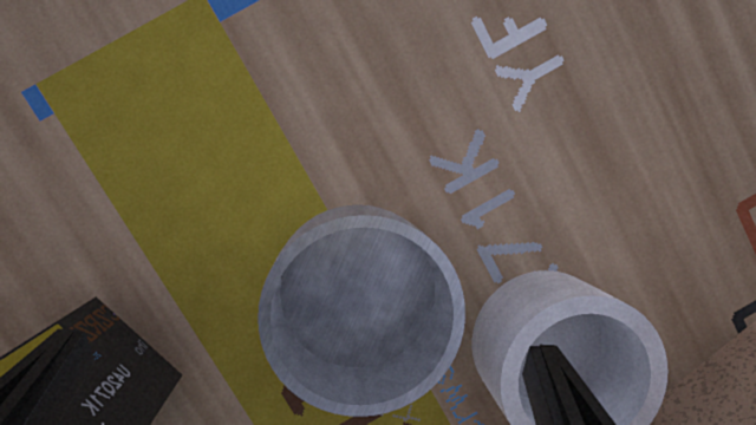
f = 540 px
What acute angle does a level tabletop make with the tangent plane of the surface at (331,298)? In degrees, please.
0
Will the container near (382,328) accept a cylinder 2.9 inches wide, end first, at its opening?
No.
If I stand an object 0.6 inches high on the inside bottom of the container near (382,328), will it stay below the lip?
Yes.
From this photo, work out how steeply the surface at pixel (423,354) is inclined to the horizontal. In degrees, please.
89
